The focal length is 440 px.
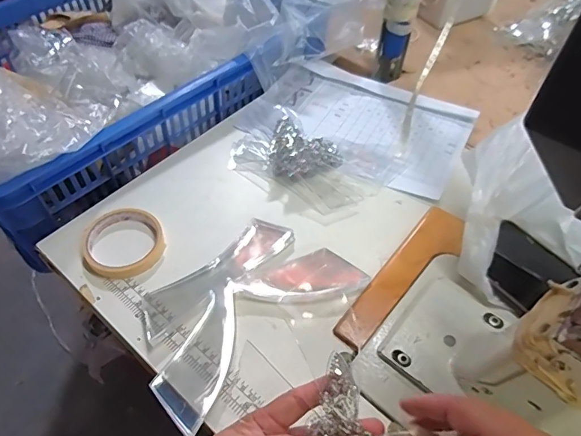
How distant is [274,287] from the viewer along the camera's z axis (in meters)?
0.461

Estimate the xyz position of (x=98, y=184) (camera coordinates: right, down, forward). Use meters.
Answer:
(-0.256, -0.044, 0.569)

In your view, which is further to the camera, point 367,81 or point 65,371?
point 65,371

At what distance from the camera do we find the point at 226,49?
64.2 centimetres

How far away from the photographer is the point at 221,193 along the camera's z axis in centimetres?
55.1

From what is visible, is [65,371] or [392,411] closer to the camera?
[392,411]

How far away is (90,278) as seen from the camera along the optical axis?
1.508 ft

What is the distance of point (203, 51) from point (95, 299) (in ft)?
1.331

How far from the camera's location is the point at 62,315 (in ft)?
3.904

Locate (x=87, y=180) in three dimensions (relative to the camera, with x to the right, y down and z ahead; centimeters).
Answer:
(-26.5, -4.9, 55.5)

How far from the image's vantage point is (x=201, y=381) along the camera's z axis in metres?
0.395

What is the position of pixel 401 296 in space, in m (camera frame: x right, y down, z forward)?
(0.112, 0.080, 0.460)

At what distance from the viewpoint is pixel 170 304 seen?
439 millimetres

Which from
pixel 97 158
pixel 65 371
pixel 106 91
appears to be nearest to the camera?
pixel 97 158

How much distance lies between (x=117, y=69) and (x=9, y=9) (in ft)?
0.893

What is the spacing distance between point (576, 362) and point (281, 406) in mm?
187

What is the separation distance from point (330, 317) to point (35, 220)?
38.0 centimetres

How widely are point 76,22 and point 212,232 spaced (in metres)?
0.489

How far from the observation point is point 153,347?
1.366 ft

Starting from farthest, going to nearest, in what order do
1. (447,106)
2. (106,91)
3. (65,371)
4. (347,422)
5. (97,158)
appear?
1. (65,371)
2. (447,106)
3. (106,91)
4. (97,158)
5. (347,422)

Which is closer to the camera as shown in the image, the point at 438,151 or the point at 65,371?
the point at 438,151

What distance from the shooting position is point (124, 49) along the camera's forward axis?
69.0 centimetres

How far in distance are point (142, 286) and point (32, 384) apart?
2.972 ft
